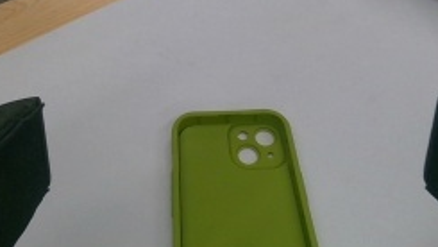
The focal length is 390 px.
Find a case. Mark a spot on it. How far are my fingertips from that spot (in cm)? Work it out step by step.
Where the fingertips would meet: at (228, 111), depth ≈ 11.4 cm
Case: at (249, 221), depth ≈ 21.8 cm
Forward = object depth - fingertip depth = 21.8 - 11.4 = 10.4 cm
Right of the fingertips ≈ 2.1 cm
Down from the fingertips ≈ 6.8 cm
Distance = sqrt(forward^2 + right^2 + down^2) = sqrt(10.4^2 + 2.1^2 + 6.8^2) = 12.6 cm
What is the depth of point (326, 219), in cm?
22.1
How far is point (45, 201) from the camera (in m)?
0.229
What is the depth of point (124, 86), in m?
0.288
